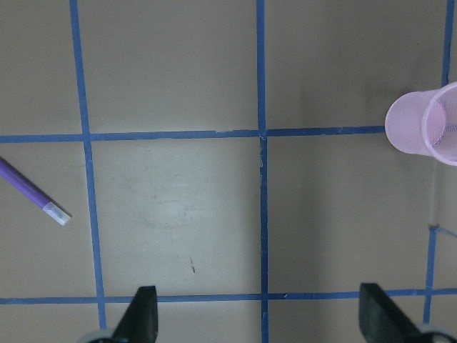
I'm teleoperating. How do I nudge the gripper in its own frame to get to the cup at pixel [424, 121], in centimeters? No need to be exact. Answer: Right: 19 cm, up: 9 cm, forward: 20 cm
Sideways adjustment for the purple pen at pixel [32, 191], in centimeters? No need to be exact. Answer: Left: 29 cm
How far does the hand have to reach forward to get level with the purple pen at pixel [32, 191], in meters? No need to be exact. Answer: 0.30 m
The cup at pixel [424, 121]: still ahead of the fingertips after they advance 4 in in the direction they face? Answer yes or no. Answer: Yes
